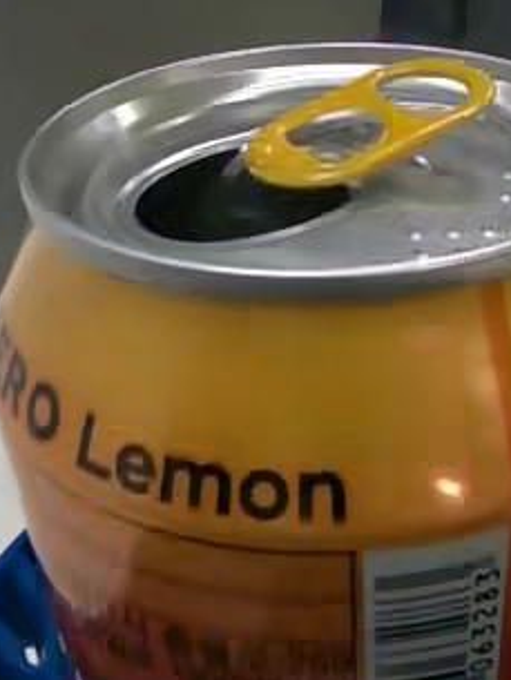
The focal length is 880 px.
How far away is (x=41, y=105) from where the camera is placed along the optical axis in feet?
0.599

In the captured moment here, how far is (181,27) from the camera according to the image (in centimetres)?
17.7

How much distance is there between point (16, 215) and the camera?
0.205m

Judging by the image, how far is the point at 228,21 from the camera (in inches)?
7.14

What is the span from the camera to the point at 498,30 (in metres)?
1.750

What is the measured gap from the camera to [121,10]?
0.169 metres
